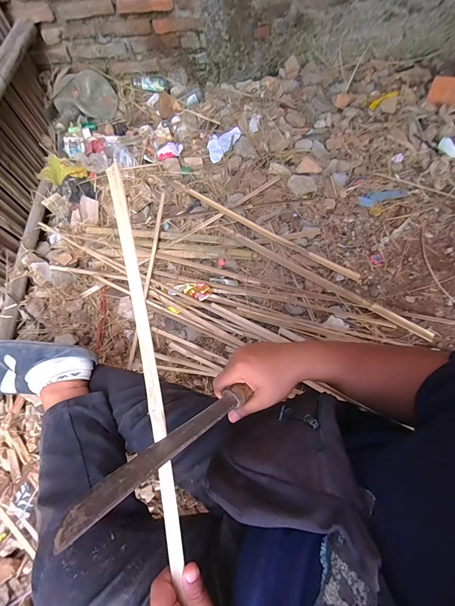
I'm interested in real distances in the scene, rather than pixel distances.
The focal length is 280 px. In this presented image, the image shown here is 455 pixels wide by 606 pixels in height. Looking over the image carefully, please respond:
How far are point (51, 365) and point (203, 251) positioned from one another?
1.807ft

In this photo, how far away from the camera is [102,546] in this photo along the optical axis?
16.43 inches

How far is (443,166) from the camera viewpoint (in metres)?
1.03

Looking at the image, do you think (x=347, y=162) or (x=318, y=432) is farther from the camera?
(x=347, y=162)

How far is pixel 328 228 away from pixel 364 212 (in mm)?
147

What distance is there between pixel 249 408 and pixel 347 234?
2.668ft

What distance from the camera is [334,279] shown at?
90.9 cm

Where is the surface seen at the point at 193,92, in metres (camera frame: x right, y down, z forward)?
(-0.152, -0.929, 1.244)

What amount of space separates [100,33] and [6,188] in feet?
2.57

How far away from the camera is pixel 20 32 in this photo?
104.6 cm

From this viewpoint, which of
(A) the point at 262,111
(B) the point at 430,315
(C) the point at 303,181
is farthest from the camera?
(A) the point at 262,111

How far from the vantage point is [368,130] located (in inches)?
43.45

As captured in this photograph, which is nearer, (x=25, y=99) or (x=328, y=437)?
(x=328, y=437)

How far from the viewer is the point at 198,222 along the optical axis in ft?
3.30

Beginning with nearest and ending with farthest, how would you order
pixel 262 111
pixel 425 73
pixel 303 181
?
pixel 303 181, pixel 262 111, pixel 425 73

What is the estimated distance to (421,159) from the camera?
1.04 meters

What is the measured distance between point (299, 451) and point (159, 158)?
1.15 metres

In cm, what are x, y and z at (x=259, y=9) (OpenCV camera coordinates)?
(12.9, -117.0, 112.0)

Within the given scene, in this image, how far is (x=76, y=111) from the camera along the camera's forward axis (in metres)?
1.21

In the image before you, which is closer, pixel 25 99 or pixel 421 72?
pixel 25 99

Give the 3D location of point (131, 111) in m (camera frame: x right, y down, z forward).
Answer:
(-0.426, -0.850, 1.250)

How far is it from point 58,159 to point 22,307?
2.158 ft

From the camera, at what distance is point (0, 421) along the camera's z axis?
755 millimetres
